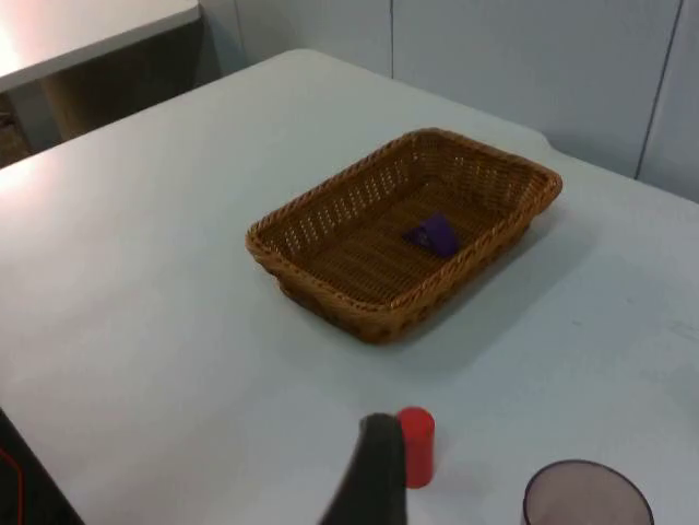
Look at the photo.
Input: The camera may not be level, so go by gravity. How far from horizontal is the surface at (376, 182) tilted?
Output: 76°
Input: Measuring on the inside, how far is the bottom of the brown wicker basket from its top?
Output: 2 in
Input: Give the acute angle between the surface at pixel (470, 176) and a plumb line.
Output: 15°
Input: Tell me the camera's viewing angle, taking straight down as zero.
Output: 51°
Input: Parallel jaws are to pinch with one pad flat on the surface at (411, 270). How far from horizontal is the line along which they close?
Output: 90°
